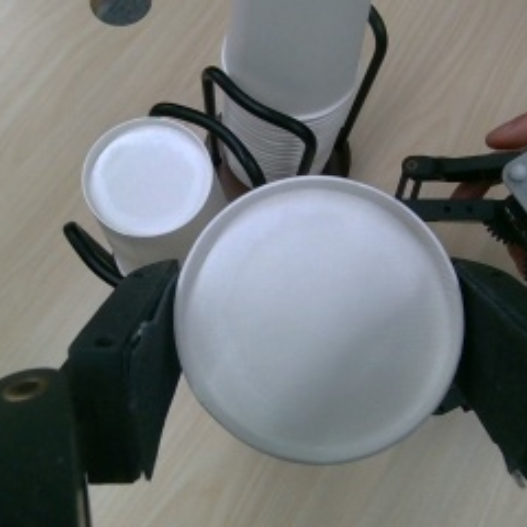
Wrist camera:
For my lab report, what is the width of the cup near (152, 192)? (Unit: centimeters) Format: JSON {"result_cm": 5.1}
